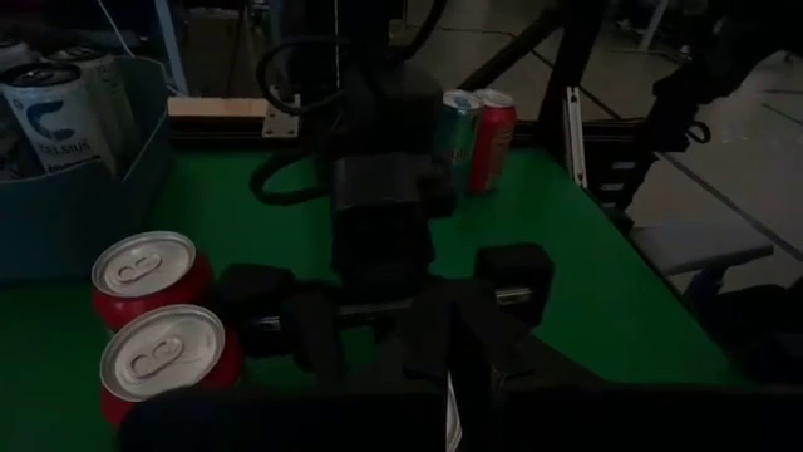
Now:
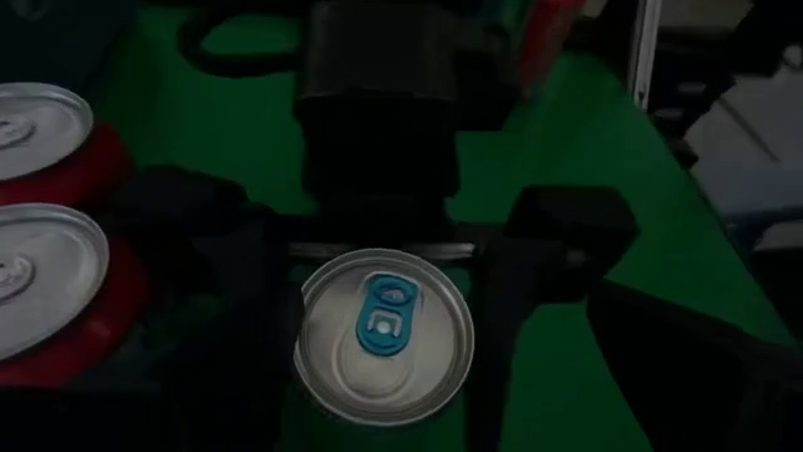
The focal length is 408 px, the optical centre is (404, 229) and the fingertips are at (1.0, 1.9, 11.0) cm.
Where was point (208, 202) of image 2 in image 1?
[278, 284]
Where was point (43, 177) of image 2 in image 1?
[173, 287]
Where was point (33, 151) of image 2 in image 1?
[162, 273]
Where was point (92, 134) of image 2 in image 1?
[194, 258]
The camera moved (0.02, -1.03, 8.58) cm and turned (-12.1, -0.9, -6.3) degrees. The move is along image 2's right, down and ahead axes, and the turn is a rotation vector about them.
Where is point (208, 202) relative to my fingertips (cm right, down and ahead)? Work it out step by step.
Match in image 1: (278, 284)
Lens distortion: small
Corrected for the turn = (278, 284) rotated by (12.1, 0.9, 6.3) degrees = (285, 184)
Shift in x = 285 − 208 = 77 px
Pixels from centre = 285 − 404 = -119 px
Depth = (focal length × move right − pixels from centre × move ahead) / shift = (408 × 0.02 − (-119) × 8.58) / 77 = (8.16 − (-1021.02)) / 77 = 1029.18 / 77 = 13.4 cm
Right of the camera = (x − centre x) × depth / focal length = (208 − 404) × 13.4 / 408 = -6.4 cm
Down from the camera = (y − centre y) × depth / focal length = (202 − 229) × 13.4 / 408 = -0.9 cm
Offset = (right, down, depth) − fingertips = (-6.4, -0.9, 13.4) − (1.0, 1.9, 11.0) = (-7.4, -2.8, 2.4) cm
Between the fingers? no
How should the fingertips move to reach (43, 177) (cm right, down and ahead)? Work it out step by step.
Match in image 1: (173, 287)
Lens distortion: small
Corrected for the turn = (173, 287) rotated by (12.1, 0.9, 6.3) degrees = (181, 175)
Shift in x = 181 − 43 = 138 px
Pixels from centre = 181 − 404 = -223 px
Depth = (focal length × move right − pixels from centre × move ahead) / shift = (408 × 0.02 − (-223) × 8.58) / 138 = (8.16 − (-1913.34)) / 138 = 1921.5 / 138 = 13.9 cm
Right of the camera ≈ -12.5 cm
Down from the camera ≈ -1.8 cm
Offset = (right, down, depth) − fingertips = (-12.5, -1.8, 13.9) − (1.0, 1.9, 11.0) = (-13.5, -3.7, 2.9) cm
Between the fingers? no
